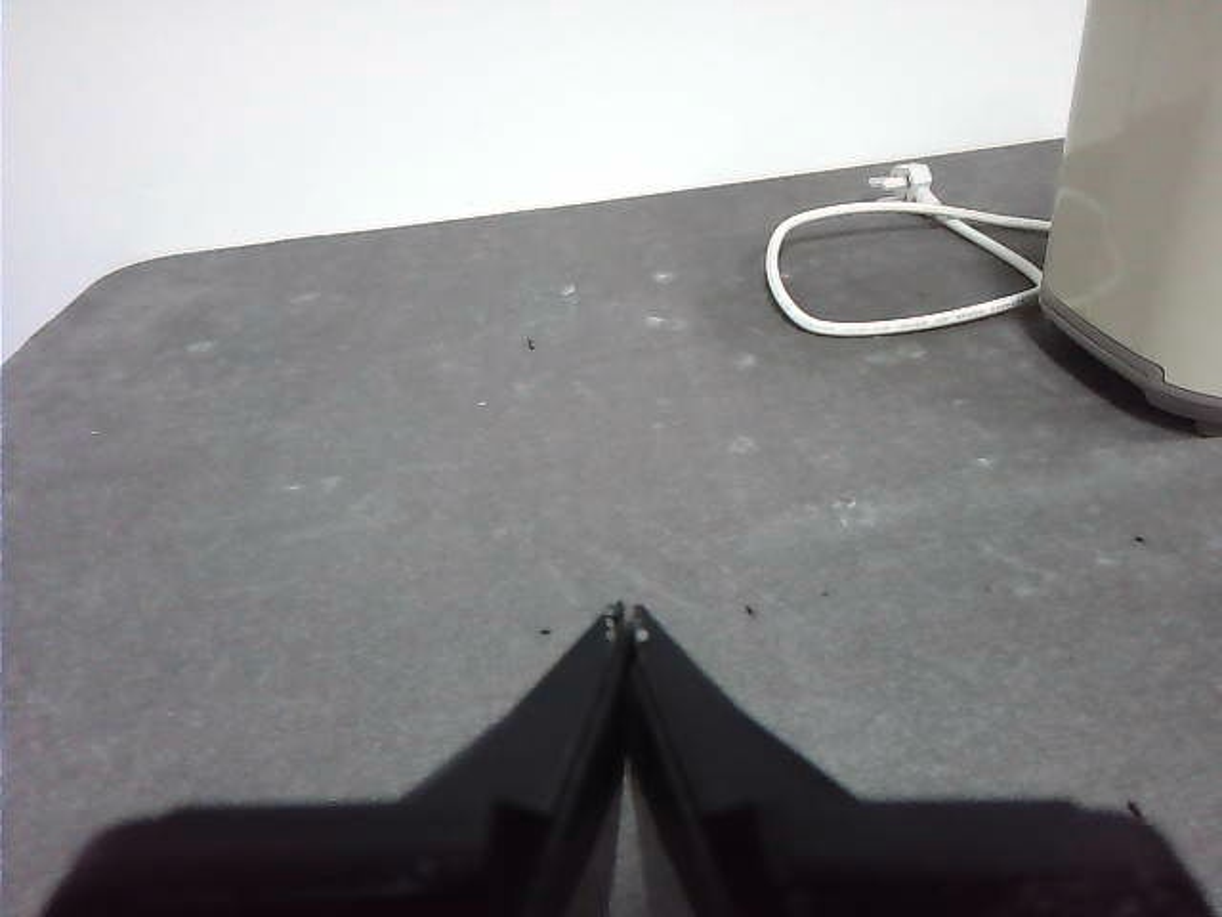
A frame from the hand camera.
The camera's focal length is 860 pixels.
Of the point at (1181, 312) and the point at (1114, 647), the point at (1181, 312) is higher.
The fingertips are 123mm off the work surface.
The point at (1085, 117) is 114mm above the work surface.
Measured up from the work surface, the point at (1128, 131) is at 116mm.
